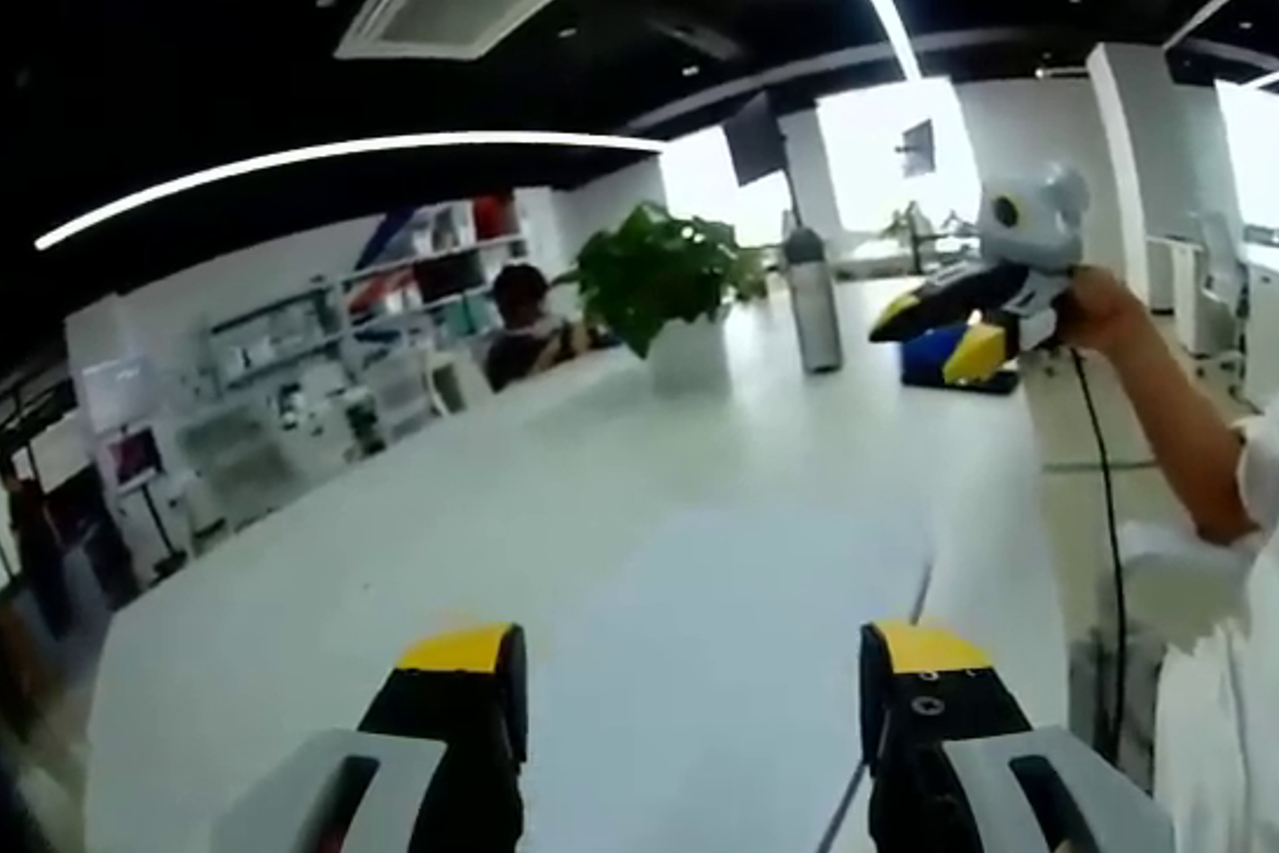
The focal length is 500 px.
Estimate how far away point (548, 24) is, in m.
2.543
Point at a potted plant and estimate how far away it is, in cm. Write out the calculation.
Position in the image: (655, 276)
Endpoints: (624, 343), (733, 234)
Span in the image = √((733 - 624)² + (343 - 234)²) = 154 px
Real span ≈ 26.0 cm
Distance from the camera = focal length · real span / span in the image = 500 · 26.0 / 154 = 84.4 cm
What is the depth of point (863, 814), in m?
0.159
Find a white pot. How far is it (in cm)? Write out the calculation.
Position in the image: (688, 354)
Endpoints: (648, 361), (727, 350)
Span in the image = √((727 - 648)² + (361 - 350)²) = 80 px
Real span ≈ 14.0 cm
Distance from the camera = focal length · real span / span in the image = 500 · 14.0 / 80 = 87.5 cm
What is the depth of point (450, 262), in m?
3.826
